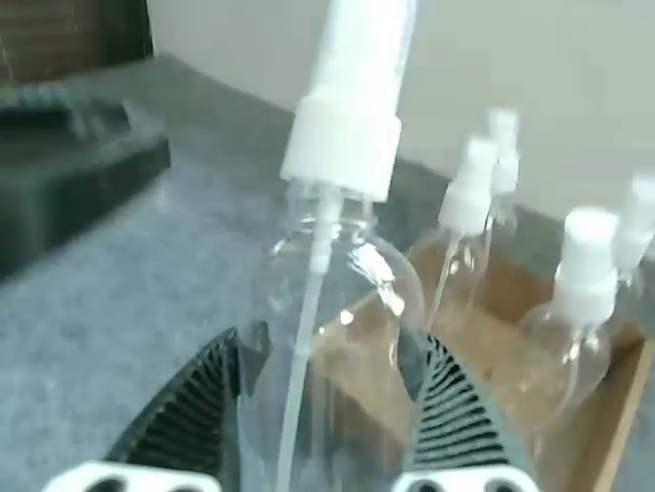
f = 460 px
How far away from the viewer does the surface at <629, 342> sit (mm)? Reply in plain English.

Somewhere near 279 millimetres.

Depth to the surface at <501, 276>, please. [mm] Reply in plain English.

The surface at <501, 276> sits about 321 millimetres away.

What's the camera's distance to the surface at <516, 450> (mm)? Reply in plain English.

About 78 millimetres from the camera.

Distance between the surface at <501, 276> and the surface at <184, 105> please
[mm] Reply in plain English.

approx 417 millimetres

